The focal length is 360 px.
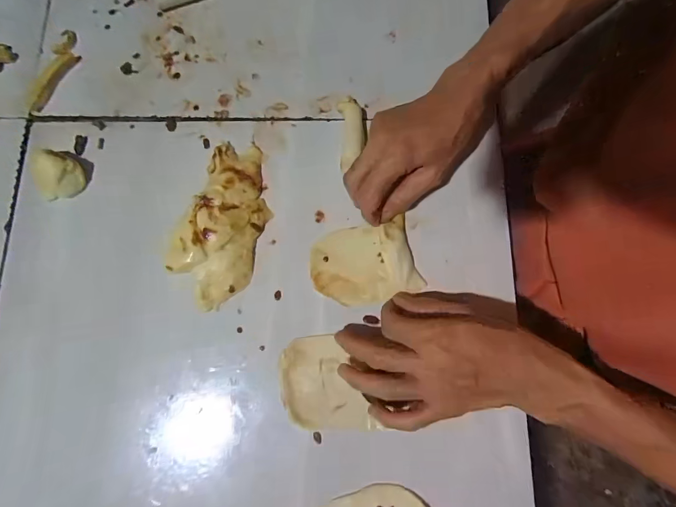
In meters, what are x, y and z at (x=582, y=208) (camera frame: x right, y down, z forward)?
(0.196, -0.036, 0.286)

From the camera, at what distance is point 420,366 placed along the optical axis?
263mm

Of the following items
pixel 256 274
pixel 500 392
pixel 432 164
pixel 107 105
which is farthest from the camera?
pixel 107 105

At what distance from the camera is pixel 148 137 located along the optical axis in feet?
1.235

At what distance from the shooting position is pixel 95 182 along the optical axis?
1.211ft

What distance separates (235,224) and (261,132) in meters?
0.110

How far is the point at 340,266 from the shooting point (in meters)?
0.345

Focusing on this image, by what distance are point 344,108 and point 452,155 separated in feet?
0.419

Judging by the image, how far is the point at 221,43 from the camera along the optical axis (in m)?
0.392

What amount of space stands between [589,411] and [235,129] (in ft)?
1.279

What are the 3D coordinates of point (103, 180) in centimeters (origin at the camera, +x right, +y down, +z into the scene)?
(-24.4, -7.6, 37.2)

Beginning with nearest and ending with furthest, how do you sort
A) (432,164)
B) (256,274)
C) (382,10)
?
(432,164) < (256,274) < (382,10)

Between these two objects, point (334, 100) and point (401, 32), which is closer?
point (334, 100)

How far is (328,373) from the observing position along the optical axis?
0.322 meters

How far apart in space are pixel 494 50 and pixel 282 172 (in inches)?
8.55

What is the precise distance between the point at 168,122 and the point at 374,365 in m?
0.323

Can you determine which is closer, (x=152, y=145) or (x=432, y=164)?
(x=432, y=164)

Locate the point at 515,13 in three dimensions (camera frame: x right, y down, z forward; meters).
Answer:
(0.149, -0.202, 0.299)

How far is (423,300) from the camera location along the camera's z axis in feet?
1.025

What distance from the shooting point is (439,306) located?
302mm

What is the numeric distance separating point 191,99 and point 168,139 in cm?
4.9

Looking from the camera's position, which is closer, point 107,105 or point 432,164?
point 432,164

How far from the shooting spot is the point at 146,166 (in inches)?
14.89
